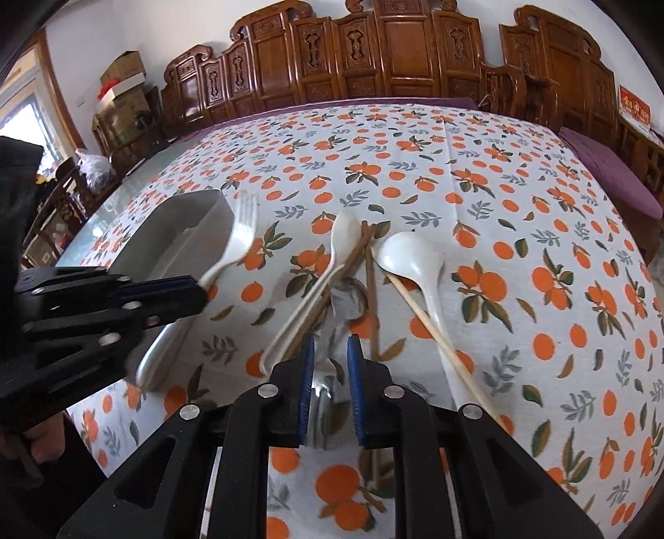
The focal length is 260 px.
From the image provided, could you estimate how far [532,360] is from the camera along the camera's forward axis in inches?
5.09

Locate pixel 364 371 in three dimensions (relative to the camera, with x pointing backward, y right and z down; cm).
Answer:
(-9.4, 1.3, 3.5)

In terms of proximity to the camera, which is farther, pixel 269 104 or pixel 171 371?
pixel 269 104

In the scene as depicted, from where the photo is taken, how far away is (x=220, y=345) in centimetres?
18.7

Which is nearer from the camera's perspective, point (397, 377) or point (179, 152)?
point (397, 377)

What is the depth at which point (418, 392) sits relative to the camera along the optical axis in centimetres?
14.0

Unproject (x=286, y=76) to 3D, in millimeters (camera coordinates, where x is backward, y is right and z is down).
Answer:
(-1026, -232, -1076)

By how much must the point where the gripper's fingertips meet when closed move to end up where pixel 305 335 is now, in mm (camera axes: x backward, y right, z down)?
(-49, -19, 3)

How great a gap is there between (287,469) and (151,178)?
2.524 ft

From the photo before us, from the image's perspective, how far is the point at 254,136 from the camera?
0.513m

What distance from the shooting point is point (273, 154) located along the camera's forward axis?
400mm

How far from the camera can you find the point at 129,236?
14.10 inches

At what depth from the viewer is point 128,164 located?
123.8cm

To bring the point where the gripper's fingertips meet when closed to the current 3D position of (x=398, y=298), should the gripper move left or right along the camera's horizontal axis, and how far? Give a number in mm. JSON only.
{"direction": "right", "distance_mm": 49}

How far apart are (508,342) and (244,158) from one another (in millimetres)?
485

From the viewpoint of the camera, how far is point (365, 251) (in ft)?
0.696

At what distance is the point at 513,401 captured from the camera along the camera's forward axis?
0.118 metres

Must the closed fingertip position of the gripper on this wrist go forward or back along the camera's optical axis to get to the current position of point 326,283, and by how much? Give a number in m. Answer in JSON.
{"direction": "forward", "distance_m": 0.060}

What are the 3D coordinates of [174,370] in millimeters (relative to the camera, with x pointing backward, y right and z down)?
(-178, -133, 77)

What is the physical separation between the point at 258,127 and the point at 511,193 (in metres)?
0.593

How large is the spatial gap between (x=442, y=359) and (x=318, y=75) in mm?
1367

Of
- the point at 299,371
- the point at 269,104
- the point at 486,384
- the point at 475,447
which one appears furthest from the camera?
the point at 269,104

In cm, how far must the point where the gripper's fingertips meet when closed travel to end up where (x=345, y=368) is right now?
3.8

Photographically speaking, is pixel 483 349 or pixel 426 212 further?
pixel 426 212

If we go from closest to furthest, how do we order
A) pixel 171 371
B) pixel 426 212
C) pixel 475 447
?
1. pixel 475 447
2. pixel 171 371
3. pixel 426 212

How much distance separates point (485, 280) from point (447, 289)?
0.035m

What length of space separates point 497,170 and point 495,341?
0.251 meters
